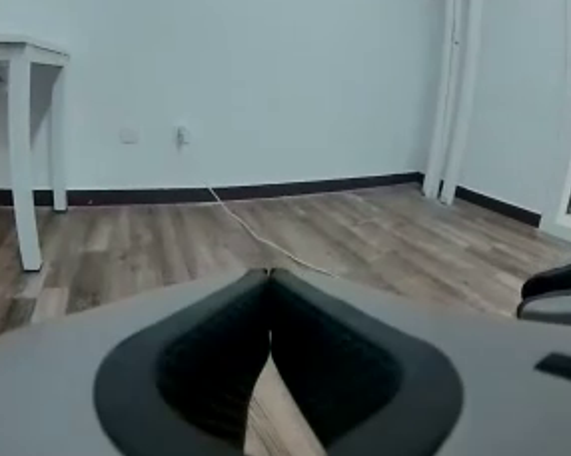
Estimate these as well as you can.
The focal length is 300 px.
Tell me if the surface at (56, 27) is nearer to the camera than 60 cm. no
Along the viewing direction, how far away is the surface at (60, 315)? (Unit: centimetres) 77.4 cm
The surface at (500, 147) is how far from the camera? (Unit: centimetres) 177.2 cm
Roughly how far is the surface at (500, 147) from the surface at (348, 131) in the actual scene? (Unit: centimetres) 104.8 cm
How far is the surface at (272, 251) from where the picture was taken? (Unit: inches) 51.3 in
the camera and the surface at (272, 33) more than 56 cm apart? yes
